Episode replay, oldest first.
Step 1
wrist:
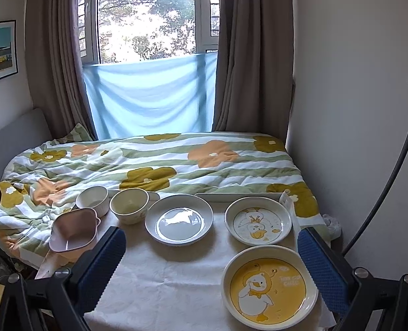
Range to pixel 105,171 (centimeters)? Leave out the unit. 106.6
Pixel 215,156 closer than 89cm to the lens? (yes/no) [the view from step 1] no
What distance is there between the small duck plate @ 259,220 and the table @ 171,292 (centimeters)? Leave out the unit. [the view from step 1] 28.9
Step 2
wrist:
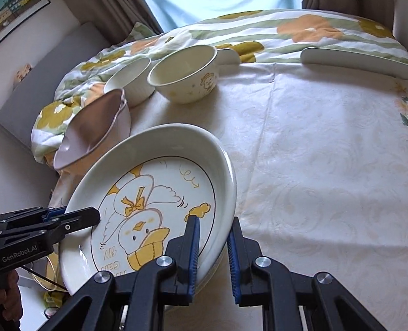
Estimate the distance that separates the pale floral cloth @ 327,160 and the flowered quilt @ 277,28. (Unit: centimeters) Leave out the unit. 79.0
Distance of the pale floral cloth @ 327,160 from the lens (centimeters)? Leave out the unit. 17.7
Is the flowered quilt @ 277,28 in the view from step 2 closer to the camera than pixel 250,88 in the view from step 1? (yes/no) yes
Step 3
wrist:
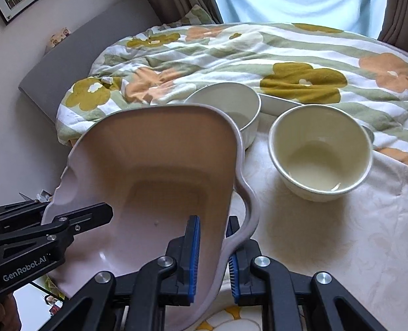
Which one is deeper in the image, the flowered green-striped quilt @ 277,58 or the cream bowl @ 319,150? flowered green-striped quilt
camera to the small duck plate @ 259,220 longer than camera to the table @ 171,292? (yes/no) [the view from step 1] yes
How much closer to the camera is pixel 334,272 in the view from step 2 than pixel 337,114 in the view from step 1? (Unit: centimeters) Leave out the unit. 62.4
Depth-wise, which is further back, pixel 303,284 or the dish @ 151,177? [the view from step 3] dish @ 151,177
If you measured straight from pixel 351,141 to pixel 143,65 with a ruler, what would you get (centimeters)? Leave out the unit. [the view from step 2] 37.8
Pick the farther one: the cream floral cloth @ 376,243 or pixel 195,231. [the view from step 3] cream floral cloth @ 376,243
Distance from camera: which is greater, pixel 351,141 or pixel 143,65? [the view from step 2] pixel 143,65
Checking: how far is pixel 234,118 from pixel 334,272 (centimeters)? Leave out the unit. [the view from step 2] 20.4
